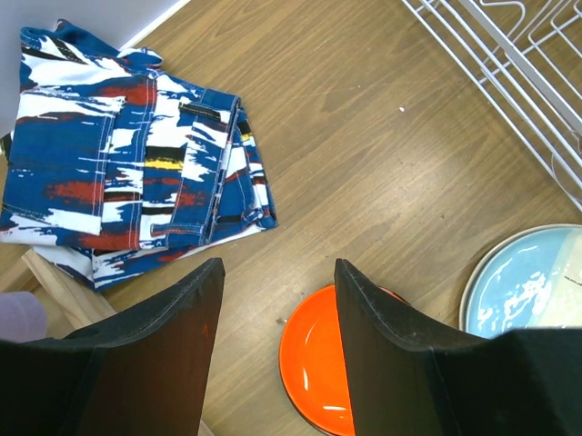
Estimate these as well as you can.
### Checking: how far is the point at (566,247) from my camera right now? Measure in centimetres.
35.5 cm.

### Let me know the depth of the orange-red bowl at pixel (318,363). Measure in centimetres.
36.9 cm.

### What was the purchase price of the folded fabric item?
The photo cannot show that.

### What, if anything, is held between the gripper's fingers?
Nothing appears to be held.

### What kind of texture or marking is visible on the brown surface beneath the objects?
A wood-grain pattern.

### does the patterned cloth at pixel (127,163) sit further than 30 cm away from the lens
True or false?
True.

